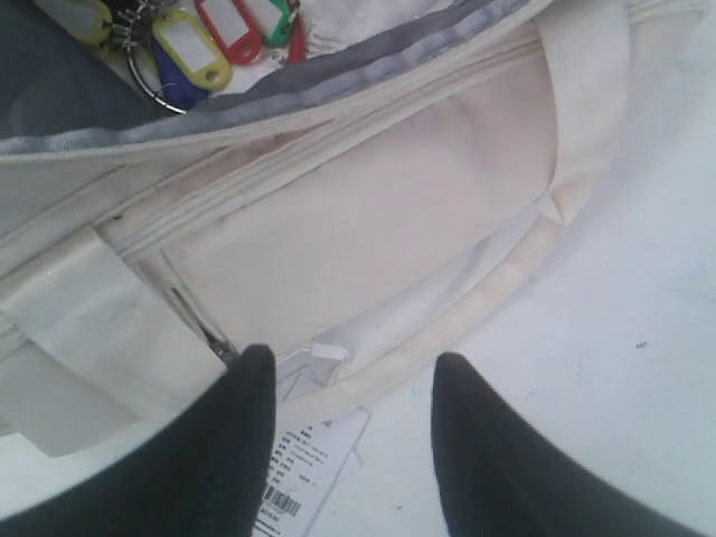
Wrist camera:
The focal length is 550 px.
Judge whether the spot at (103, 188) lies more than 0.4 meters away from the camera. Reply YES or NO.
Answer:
NO
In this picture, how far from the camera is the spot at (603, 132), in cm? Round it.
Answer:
about 26 centimeters
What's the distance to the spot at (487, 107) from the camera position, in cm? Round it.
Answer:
about 26 centimeters
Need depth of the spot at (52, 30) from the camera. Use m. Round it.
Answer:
about 0.25 meters
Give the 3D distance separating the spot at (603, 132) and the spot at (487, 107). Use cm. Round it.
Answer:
about 5 centimeters
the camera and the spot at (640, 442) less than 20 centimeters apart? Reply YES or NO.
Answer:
NO
